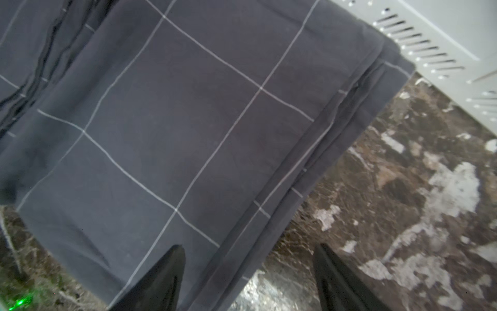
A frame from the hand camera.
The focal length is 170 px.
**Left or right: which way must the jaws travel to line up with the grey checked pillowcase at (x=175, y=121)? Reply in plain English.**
To line up with the grey checked pillowcase at (x=175, y=121), the gripper must shift left.

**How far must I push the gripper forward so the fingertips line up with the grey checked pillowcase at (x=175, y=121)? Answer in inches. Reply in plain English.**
The along-axis distance from the fingertips to the grey checked pillowcase at (x=175, y=121) works out to 2.4 in.

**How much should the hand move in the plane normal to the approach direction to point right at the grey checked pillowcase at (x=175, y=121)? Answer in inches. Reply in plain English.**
To line the gripper up with the grey checked pillowcase at (x=175, y=121) in its own frame, it should move 2.1 in left and 2.1 in up.

